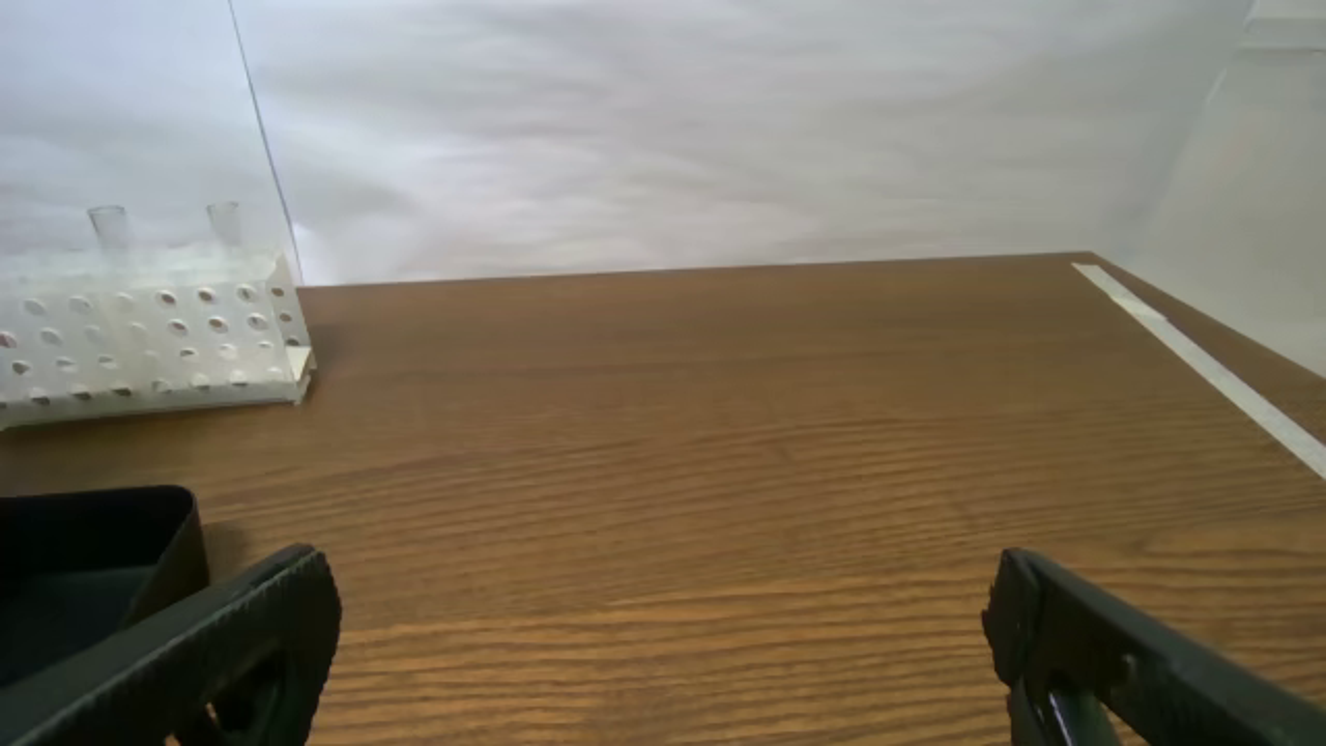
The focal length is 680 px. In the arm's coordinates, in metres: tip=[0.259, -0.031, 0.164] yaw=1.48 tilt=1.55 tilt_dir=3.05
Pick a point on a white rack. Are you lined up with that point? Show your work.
White rack: at (143, 338)
Going straight down, the gripper lands: below the image
Gap right in the image ≈ -0.314 m
Gap up in the image ≈ 0.289 m
Image right, in the arm's axes = (cos(yaw), sin(yaw)) = (cos(1.48), sin(1.48)) = (0.091, 0.996)
Image up, in the arm's axes = (-sin(yaw), cos(yaw)) = (-0.996, 0.091)
Move = gap right * image right + gap up * image up = -0.314 * (0.091, 0.996) + 0.289 * (-0.996, 0.091) = (-0.316, -0.286) m
Goal = tip + move = (0.259, -0.031) + (-0.316, -0.286) = (-0.057, -0.317) m
Distance to move = sqrt((-0.316)^2 + (-0.286)^2) = 0.426 m
Lined up (within 0.02 m)? 0.426 >= 0.02, so no
